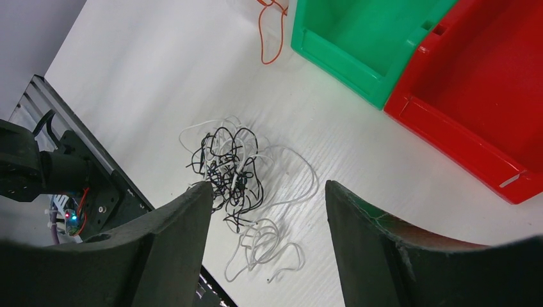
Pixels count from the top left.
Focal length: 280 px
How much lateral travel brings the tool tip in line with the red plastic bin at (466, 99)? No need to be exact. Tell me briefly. About 18 centimeters to the right.
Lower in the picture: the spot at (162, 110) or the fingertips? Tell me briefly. In the picture, the fingertips appear lower than the spot at (162, 110).
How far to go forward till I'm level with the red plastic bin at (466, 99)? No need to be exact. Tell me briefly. Something like 11 centimeters.
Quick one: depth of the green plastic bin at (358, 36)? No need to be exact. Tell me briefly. Roughly 30 centimeters from the viewpoint.
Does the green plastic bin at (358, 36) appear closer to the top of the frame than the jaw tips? Yes.
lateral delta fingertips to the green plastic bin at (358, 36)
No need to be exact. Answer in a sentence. It comes to 10 centimeters to the right.
